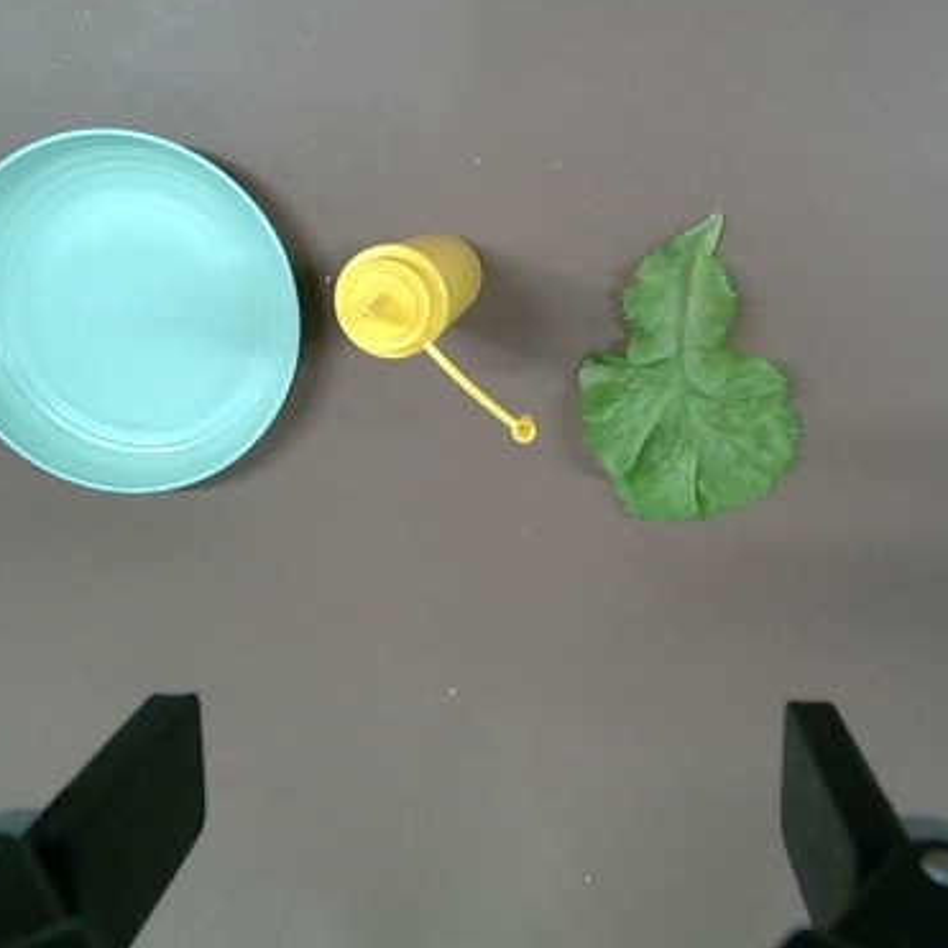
Measure the sideways offset of the lettuce from the jaws.
I'd say 0.083 m to the right.
Camera distance of the lettuce?
The depth is 0.546 m.
